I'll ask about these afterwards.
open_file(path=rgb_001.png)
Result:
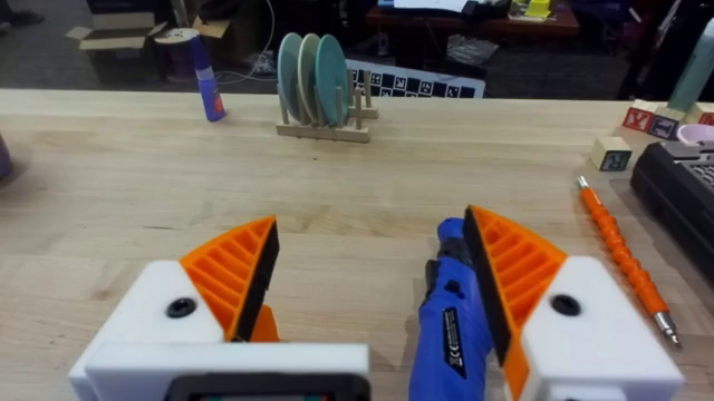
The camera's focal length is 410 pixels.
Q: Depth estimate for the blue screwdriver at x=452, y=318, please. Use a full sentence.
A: From the lens, the blue screwdriver at x=452, y=318 is about 0.281 metres away.
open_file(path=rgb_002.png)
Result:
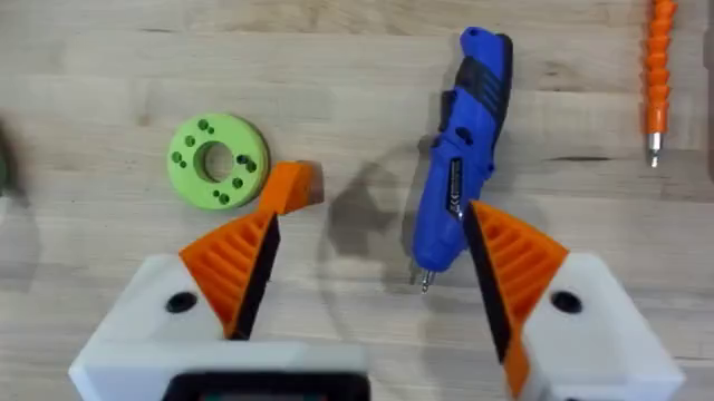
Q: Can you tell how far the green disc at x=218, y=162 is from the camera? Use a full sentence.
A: The camera's distance to the green disc at x=218, y=162 comes out to 0.383 metres.
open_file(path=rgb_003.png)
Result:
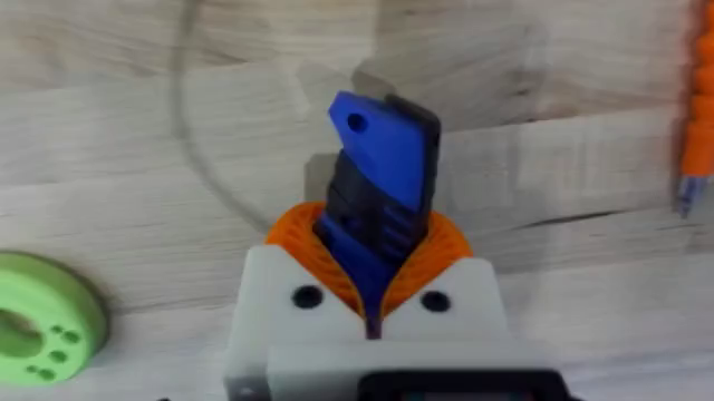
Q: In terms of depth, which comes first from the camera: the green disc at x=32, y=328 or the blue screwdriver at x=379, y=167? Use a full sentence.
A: In the comparison between the green disc at x=32, y=328 and the blue screwdriver at x=379, y=167, the closer to the camera is the blue screwdriver.
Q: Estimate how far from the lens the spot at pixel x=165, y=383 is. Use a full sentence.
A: The picture puts the spot at pixel x=165, y=383 at a depth of 0.277 metres.
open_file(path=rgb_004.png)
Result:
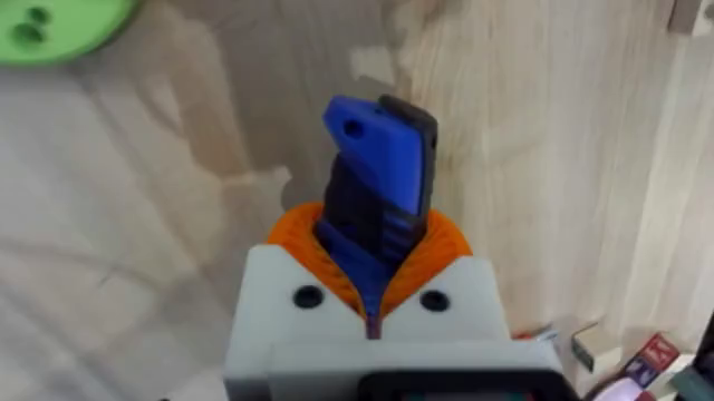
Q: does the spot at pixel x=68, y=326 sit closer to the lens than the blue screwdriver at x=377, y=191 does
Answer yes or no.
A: no
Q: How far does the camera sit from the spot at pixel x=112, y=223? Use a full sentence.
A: The depth of the spot at pixel x=112, y=223 is 0.208 metres.
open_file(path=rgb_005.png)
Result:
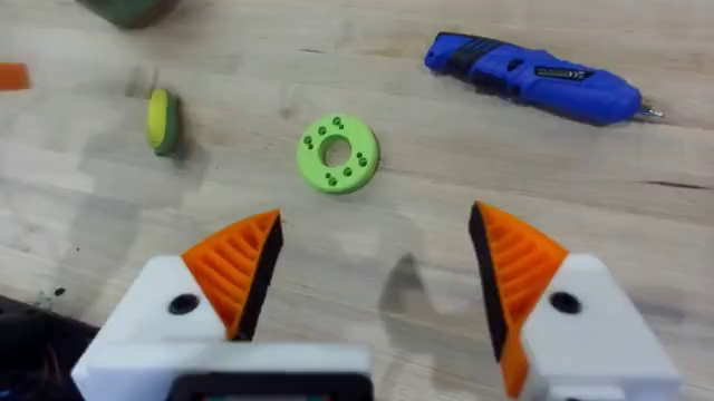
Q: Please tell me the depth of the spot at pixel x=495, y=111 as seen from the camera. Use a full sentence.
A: From the viewpoint of this photo, the spot at pixel x=495, y=111 is 0.431 metres away.
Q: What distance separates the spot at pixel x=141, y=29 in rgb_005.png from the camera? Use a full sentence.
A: The camera is separated from the spot at pixel x=141, y=29 in rgb_005.png by 0.572 metres.
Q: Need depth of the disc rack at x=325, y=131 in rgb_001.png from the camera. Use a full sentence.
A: The estimated depth of the disc rack at x=325, y=131 in rgb_001.png from the camera is 0.542 metres.
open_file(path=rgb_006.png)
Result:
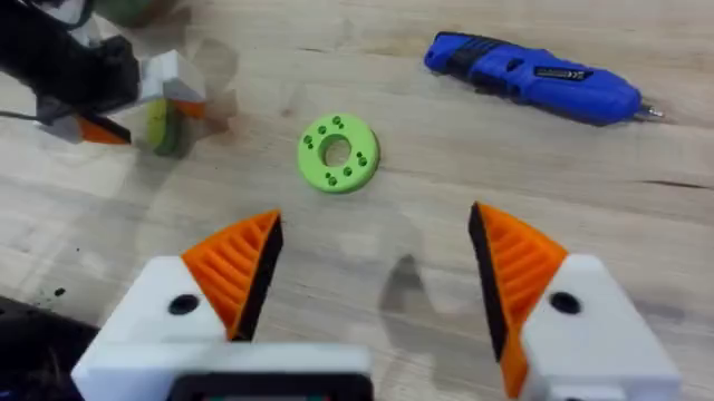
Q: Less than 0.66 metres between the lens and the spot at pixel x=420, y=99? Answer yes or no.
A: yes
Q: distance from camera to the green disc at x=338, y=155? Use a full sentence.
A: The scene depth at the green disc at x=338, y=155 is 0.458 metres.
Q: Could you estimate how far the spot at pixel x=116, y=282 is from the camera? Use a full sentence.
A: The camera is separated from the spot at pixel x=116, y=282 by 0.493 metres.
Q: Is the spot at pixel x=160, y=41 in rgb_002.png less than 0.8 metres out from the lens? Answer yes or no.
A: yes
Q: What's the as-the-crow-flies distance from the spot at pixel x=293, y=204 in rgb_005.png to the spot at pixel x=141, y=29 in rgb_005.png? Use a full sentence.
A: In the real scene, the spot at pixel x=293, y=204 in rgb_005.png and the spot at pixel x=141, y=29 in rgb_005.png are separated by 0.355 metres, point to point.
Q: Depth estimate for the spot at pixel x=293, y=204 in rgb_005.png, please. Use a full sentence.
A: Judging by eye, the spot at pixel x=293, y=204 in rgb_005.png is 0.461 metres from the camera.
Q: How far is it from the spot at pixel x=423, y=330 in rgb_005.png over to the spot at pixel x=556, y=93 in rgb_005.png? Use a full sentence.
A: Going straight from the spot at pixel x=423, y=330 in rgb_005.png to the spot at pixel x=556, y=93 in rgb_005.png covers 0.261 metres.
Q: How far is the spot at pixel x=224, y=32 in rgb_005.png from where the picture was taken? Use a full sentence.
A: From the lens, the spot at pixel x=224, y=32 in rgb_005.png is about 0.537 metres away.
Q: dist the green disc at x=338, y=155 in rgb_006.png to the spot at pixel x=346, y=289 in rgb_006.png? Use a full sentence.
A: The green disc at x=338, y=155 in rgb_006.png and the spot at pixel x=346, y=289 in rgb_006.png sit about 0.147 metres from each other.
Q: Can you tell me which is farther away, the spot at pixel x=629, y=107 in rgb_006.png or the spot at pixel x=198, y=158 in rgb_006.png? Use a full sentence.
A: Of the spot at pixel x=629, y=107 in rgb_006.png and the spot at pixel x=198, y=158 in rgb_006.png, the more distant from the viewpoint is the spot at pixel x=198, y=158 in rgb_006.png.
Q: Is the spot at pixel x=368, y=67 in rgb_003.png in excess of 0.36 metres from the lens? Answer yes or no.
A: no
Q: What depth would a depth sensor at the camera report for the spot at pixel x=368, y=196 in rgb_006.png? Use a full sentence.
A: From the lens, the spot at pixel x=368, y=196 in rgb_006.png is about 0.442 metres away.
